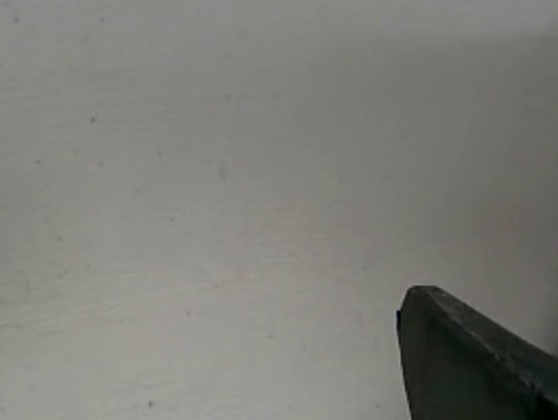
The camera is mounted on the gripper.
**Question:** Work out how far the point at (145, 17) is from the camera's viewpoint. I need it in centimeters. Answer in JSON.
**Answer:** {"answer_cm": 41.8}

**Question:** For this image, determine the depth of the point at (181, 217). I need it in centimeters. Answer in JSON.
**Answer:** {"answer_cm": 40.0}

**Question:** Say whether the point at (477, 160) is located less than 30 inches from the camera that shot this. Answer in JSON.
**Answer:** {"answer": true}

